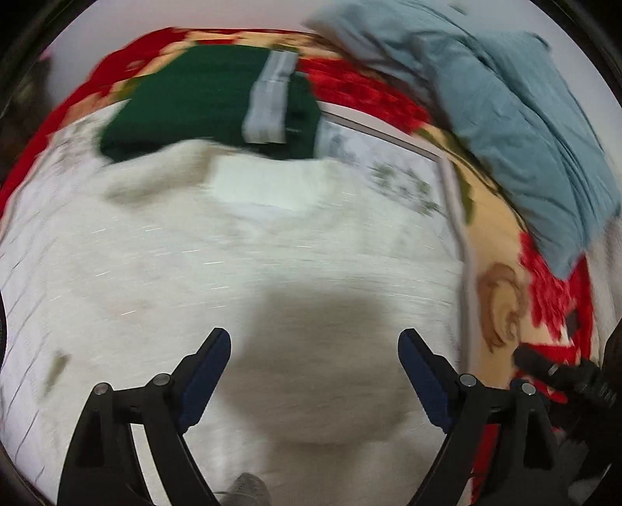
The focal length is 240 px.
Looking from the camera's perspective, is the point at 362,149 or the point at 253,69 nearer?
the point at 253,69

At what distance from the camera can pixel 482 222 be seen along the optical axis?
454 millimetres

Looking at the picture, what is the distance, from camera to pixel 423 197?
435mm

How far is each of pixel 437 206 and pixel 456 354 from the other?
29.6 centimetres

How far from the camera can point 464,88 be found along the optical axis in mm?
404

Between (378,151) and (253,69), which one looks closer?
(253,69)

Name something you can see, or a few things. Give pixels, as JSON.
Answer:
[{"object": "folded dark green garment", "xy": [202, 97]}, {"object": "white knitted garment", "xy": [241, 249]}, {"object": "rumpled blue-grey blanket", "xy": [517, 116]}]

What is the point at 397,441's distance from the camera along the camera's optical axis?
0.237m

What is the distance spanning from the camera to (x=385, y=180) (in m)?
0.426

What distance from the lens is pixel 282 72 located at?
261 mm

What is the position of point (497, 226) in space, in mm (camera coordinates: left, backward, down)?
(-473, -463, -97)

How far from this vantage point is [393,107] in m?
0.460

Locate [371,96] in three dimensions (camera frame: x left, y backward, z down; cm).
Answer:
(-14.5, -45.3, -40.4)

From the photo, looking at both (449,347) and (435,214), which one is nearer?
(449,347)

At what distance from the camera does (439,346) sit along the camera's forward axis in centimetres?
29.7

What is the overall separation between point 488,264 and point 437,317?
0.235 meters

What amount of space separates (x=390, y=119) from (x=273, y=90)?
327 millimetres

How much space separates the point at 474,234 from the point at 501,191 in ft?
0.697
